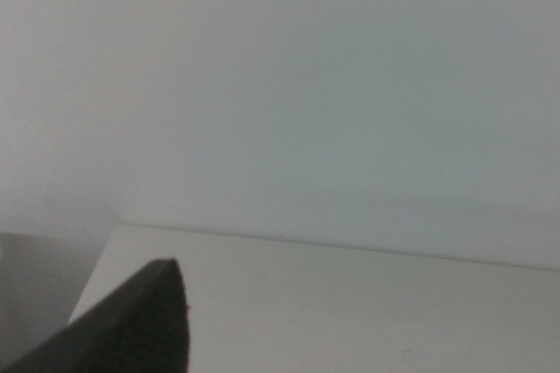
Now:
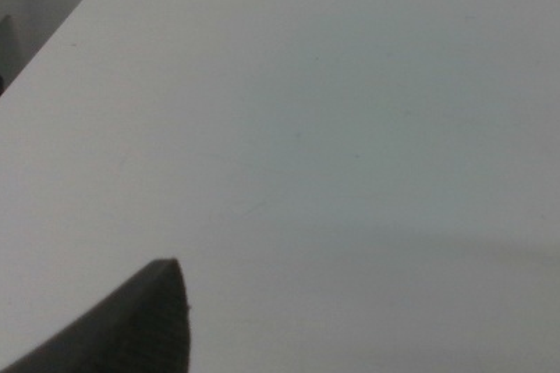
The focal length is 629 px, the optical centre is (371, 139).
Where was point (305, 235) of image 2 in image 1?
out of view
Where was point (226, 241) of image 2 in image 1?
out of view
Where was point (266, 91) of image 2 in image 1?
out of view
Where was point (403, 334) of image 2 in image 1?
out of view
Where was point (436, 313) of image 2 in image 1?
out of view
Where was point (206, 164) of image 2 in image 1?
out of view
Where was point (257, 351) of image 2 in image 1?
out of view
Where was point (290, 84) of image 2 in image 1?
out of view
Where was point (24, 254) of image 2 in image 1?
out of view
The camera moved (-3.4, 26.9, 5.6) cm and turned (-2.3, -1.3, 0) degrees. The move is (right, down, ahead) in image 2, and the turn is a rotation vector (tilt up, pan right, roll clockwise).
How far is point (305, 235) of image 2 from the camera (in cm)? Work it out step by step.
Same point in image 1: out of view, so can't triangulate
Depth ≈ 30.6 cm
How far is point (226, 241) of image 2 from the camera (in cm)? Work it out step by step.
Same point in image 1: out of view, so can't triangulate
Depth ≈ 29.7 cm
